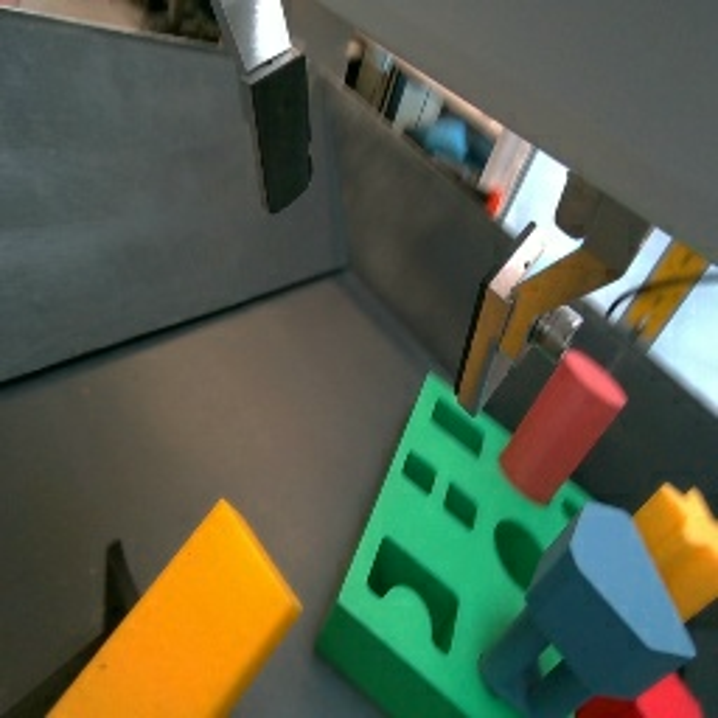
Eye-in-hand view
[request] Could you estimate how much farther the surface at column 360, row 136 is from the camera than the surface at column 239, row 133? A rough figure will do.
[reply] 10 cm.
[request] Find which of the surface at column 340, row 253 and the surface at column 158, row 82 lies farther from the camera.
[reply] The surface at column 340, row 253.
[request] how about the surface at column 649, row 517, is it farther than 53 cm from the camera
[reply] Nope.
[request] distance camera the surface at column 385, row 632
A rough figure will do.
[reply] 27 cm.
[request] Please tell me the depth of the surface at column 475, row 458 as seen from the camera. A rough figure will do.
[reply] 40 cm.
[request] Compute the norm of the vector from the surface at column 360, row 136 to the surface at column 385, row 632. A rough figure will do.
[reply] 48 cm.
